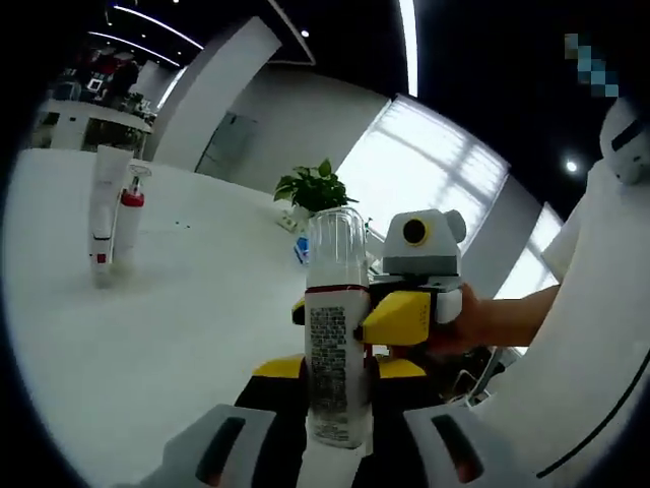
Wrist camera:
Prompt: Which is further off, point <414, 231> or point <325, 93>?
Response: Point <325, 93>

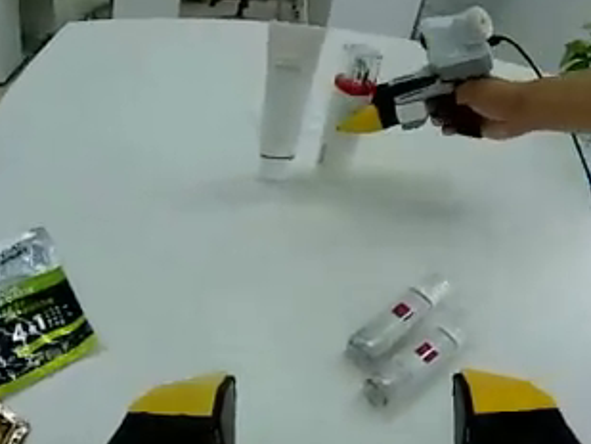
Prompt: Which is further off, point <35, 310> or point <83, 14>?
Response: Point <83, 14>

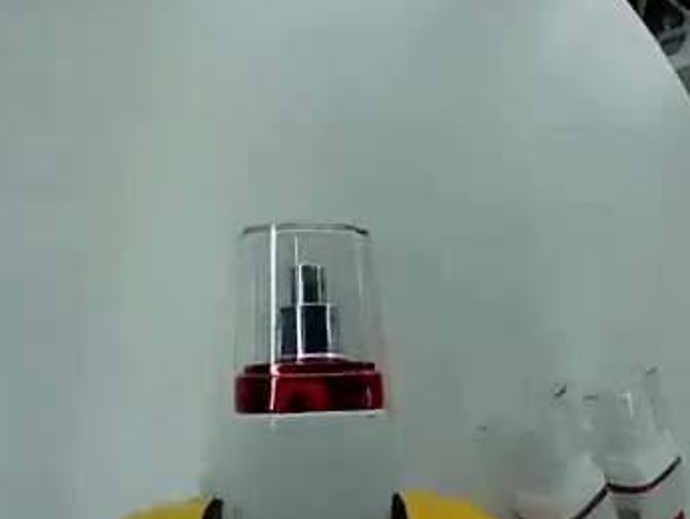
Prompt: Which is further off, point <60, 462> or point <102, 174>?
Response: Point <102, 174>

